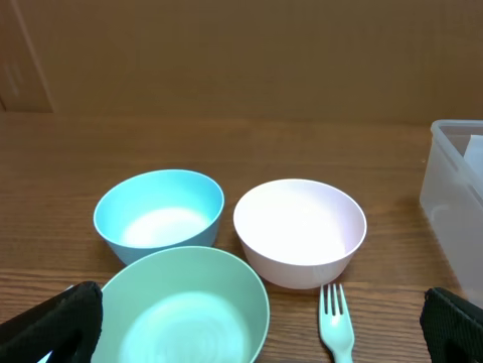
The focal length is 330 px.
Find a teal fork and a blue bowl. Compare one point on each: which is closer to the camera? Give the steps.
Teal fork: at (336, 327), depth ≈ 24.6 cm
Blue bowl: at (157, 213), depth ≈ 36.0 cm
Comparison: 24.6 < 36.0
Closer: teal fork
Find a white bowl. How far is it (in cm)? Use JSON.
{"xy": [300, 221], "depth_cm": 34.5}
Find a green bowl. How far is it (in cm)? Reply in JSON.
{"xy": [186, 309], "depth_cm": 26.2}
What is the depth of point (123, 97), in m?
0.590
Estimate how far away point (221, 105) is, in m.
0.588
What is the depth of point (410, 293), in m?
0.283
